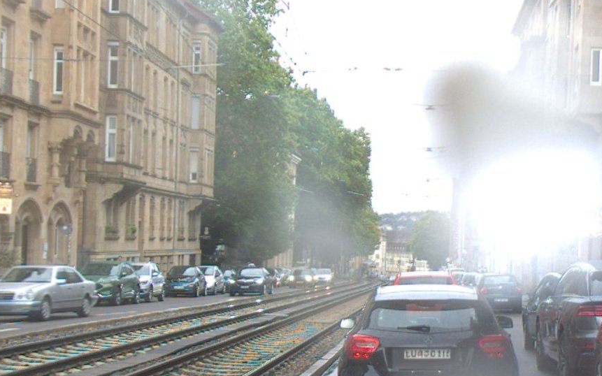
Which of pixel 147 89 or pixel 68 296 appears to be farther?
pixel 147 89

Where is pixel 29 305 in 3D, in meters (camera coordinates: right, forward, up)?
(-7.06, 29.99, -2.92)

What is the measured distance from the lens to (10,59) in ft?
149

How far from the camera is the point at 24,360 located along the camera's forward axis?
18.6m

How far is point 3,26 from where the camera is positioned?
1741 inches

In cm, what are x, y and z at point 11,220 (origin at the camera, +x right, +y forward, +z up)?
(-1127, 4521, -126)

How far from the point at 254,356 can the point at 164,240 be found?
50.5 meters

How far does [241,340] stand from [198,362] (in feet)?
16.1

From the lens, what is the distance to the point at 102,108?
188 ft

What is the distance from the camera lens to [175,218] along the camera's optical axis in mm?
74139

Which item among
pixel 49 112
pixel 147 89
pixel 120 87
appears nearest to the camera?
pixel 49 112

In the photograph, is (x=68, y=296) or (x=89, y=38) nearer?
(x=68, y=296)

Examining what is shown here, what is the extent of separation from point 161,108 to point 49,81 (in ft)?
68.2

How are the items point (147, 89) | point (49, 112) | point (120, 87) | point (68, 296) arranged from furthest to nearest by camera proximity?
1. point (147, 89)
2. point (120, 87)
3. point (49, 112)
4. point (68, 296)

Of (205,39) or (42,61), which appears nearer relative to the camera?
(42,61)

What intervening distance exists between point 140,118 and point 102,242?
6989 mm

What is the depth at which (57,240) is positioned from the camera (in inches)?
2070

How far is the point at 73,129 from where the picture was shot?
162 feet

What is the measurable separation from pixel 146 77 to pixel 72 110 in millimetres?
17868

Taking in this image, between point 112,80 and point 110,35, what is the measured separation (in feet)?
13.1

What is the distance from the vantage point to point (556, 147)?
183ft

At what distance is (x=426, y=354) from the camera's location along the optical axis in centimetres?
1015

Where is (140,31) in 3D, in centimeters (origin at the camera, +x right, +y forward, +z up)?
(-830, 6044, 773)
